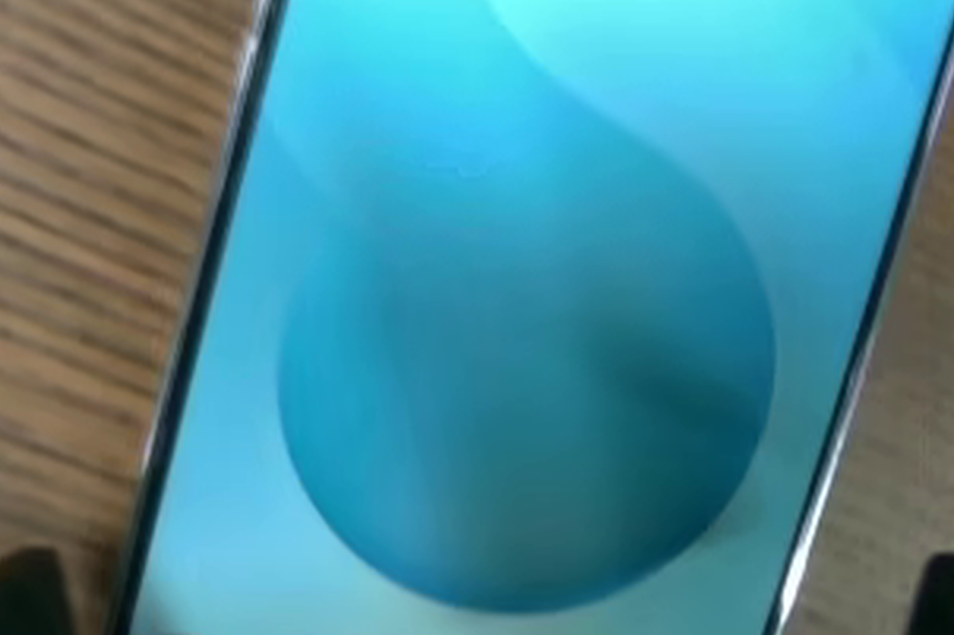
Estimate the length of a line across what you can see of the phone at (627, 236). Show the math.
Physical size ≈ 7.1 cm
Opposite edges: (231, 139), (878, 298)
Apparent size = √((878 - 231)² + (298 - 139)²) = 666 px
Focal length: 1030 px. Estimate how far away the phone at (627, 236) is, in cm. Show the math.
Depth = focal length × physical size / apparent size = 1030 × 7.1 / 666 = 11.0 cm
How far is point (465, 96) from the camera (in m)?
0.101
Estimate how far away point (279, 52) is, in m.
0.098
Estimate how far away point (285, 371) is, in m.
0.100
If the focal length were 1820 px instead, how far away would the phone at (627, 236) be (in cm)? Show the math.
Depth = focal length × physical size / apparent size = 1820 × 7.1 / 666 = 19.4 cm
